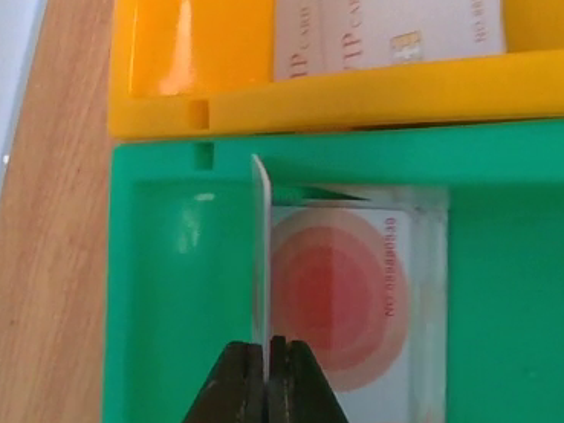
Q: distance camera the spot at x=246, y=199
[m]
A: The z-distance from the camera to the spot at x=246, y=199 is 0.153 m.
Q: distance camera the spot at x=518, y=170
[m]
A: The z-distance from the camera to the spot at x=518, y=170 is 0.098 m.
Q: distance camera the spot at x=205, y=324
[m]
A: The z-distance from the camera to the spot at x=205, y=324 is 0.168 m.
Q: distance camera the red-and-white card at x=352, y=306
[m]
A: The z-distance from the camera to the red-and-white card at x=352, y=306 is 0.171 m.
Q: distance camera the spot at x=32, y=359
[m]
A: The z-distance from the camera to the spot at x=32, y=359 is 0.318 m.
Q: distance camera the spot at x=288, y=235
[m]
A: The z-distance from the camera to the spot at x=288, y=235 is 0.174 m.
